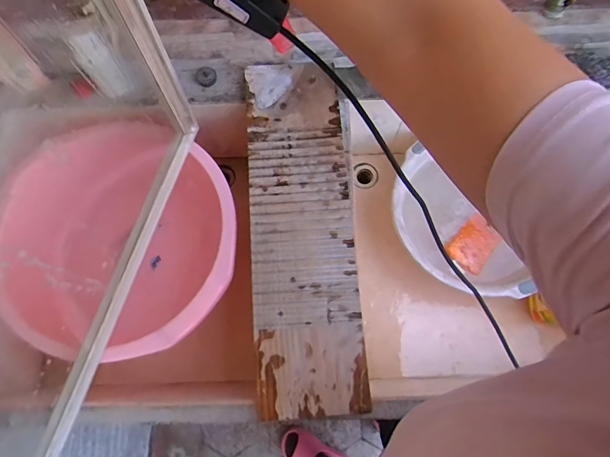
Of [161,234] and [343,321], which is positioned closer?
[343,321]

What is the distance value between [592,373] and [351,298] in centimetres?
42.8

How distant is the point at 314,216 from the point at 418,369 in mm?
388

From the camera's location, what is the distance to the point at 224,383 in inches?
29.40

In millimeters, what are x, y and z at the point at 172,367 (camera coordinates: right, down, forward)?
(-256, 268, 754)

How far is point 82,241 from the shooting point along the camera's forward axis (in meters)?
0.746

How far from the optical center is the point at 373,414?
0.555 metres

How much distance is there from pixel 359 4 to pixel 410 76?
1.91 inches

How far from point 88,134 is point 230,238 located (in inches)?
15.04

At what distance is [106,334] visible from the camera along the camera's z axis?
22.81 inches

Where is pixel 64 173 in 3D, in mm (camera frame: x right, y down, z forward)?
(-456, -104, 739)

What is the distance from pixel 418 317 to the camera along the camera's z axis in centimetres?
78.9

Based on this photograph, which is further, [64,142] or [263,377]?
[64,142]

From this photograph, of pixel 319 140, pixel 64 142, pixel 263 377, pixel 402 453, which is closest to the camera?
pixel 402 453

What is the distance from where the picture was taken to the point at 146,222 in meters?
0.618

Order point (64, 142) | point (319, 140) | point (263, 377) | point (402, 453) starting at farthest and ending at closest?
1. point (64, 142)
2. point (319, 140)
3. point (263, 377)
4. point (402, 453)

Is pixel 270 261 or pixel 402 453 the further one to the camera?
pixel 270 261

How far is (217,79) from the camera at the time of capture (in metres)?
0.733

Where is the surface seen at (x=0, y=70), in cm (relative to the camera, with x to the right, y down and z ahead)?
(-52.1, -27.1, 66.7)

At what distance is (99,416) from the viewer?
21.67 inches

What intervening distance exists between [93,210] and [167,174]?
0.782 feet

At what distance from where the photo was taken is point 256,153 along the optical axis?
25.91 inches

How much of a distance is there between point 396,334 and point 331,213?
322 mm
